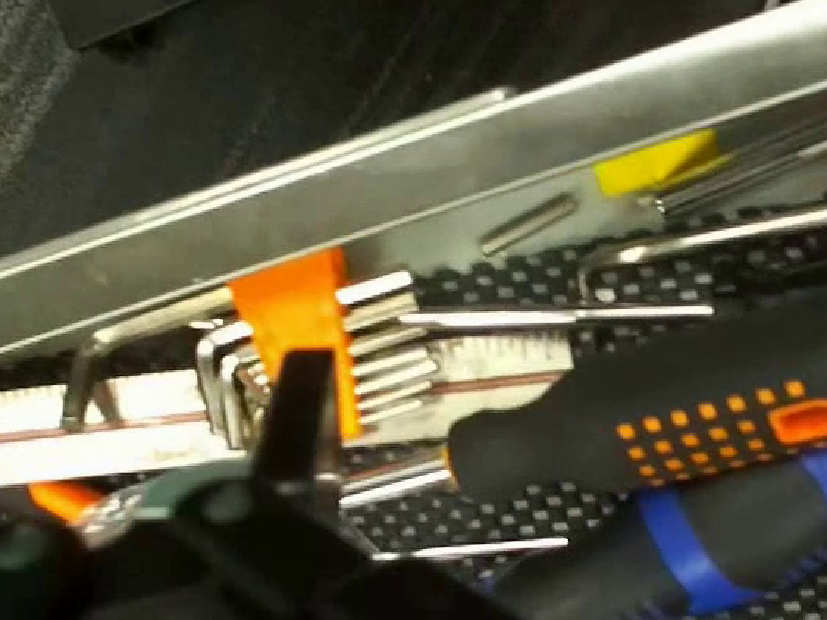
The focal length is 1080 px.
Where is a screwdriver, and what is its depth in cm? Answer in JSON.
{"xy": [766, 382], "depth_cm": 23.2}
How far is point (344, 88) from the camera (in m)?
0.961
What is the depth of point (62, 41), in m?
1.000
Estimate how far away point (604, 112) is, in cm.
23.2
